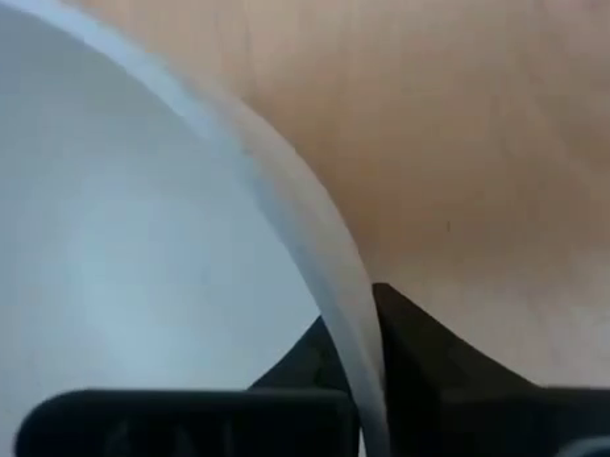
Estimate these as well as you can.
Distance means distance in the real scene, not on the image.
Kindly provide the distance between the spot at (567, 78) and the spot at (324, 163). About 6.6 centimeters
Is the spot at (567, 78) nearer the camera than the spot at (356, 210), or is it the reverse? The spot at (567, 78)
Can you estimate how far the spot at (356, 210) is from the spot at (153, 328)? About 7.4 centimeters
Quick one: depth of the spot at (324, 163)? About 13.0 centimeters
